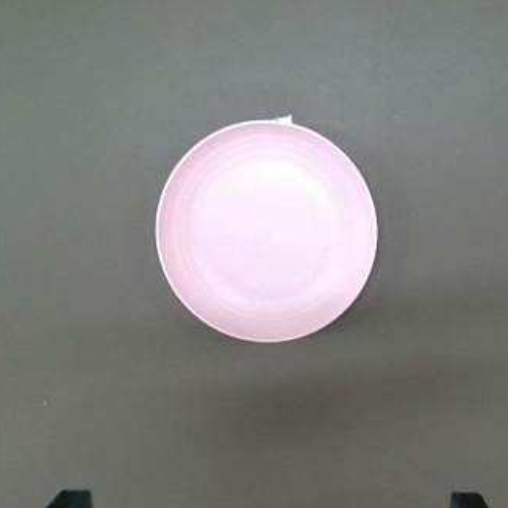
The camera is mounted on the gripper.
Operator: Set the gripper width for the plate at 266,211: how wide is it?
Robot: Side to side, the width of the plate at 266,211 is about 0.196 metres.
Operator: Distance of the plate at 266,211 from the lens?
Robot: The z-distance from the camera to the plate at 266,211 is 0.550 metres.
